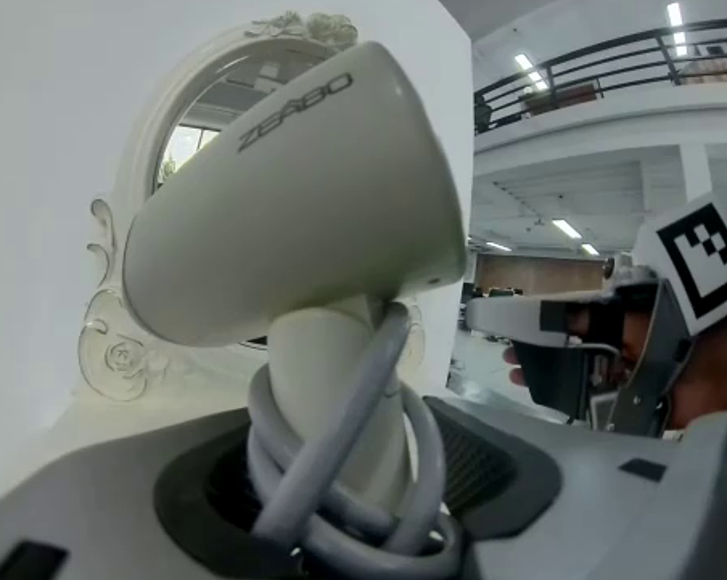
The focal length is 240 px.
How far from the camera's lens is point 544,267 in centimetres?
477.3

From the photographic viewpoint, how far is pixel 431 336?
0.595 meters

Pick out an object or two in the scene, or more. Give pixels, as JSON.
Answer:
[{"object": "grey cord", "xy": [346, 497]}]

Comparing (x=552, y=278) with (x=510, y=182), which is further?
(x=552, y=278)

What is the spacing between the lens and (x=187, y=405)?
32.4cm

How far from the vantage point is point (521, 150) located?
1915 millimetres

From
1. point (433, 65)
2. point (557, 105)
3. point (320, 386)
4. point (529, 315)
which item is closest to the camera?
point (320, 386)

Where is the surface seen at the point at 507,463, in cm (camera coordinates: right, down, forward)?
(3.6, 4.4, 4.8)

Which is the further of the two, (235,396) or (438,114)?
(438,114)

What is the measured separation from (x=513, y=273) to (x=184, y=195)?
243.09 inches

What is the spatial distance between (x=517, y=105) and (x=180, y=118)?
351.2 cm

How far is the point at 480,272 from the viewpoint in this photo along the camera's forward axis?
17.811ft

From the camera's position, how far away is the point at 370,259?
0.206 feet

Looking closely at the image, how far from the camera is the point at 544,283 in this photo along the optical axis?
476.2 cm

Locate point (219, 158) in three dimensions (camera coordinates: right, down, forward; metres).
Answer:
(-0.041, -0.037, 0.057)

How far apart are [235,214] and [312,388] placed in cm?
5.4

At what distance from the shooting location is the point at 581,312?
119mm

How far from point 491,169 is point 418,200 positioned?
9.521 ft
